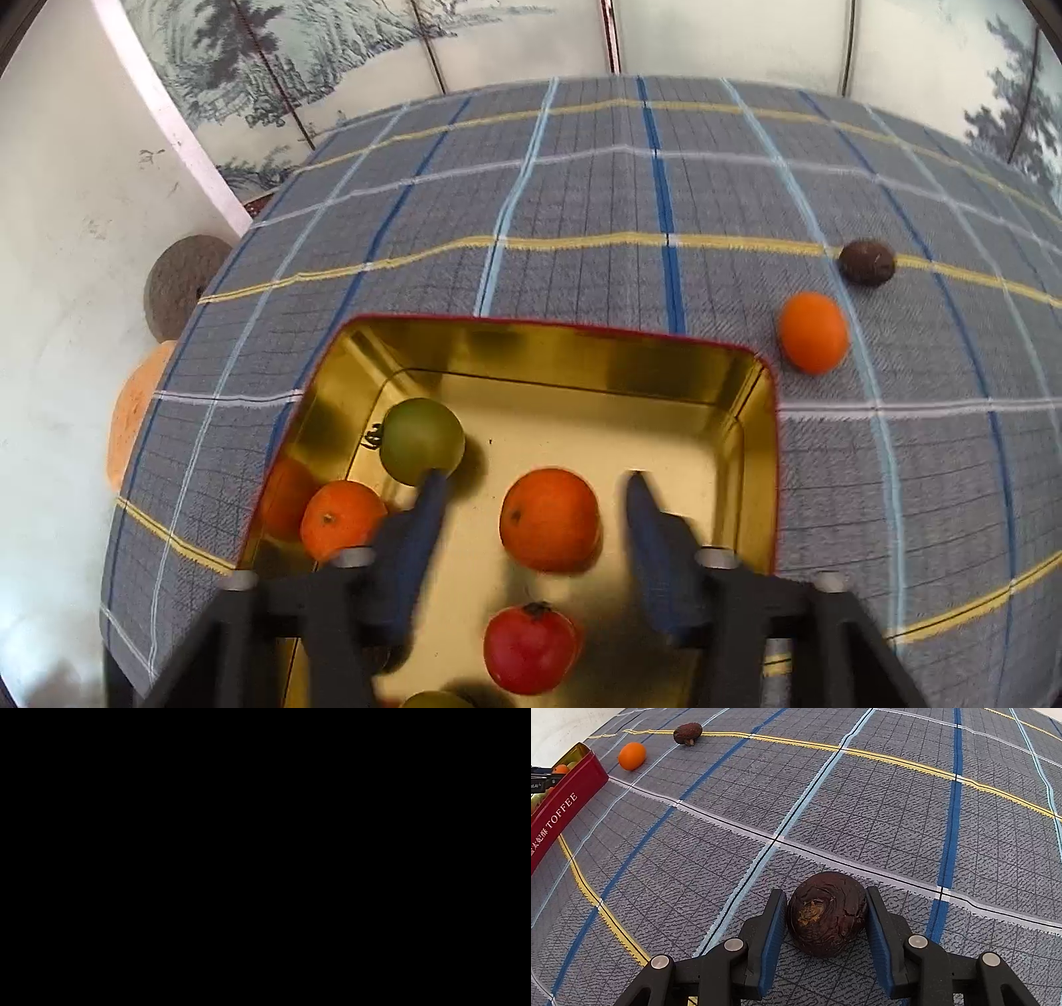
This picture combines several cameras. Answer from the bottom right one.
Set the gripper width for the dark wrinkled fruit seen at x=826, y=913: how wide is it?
About 4 centimeters.
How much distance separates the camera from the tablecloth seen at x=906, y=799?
About 17 centimeters.
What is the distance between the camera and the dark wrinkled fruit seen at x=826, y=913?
About 10 centimeters.
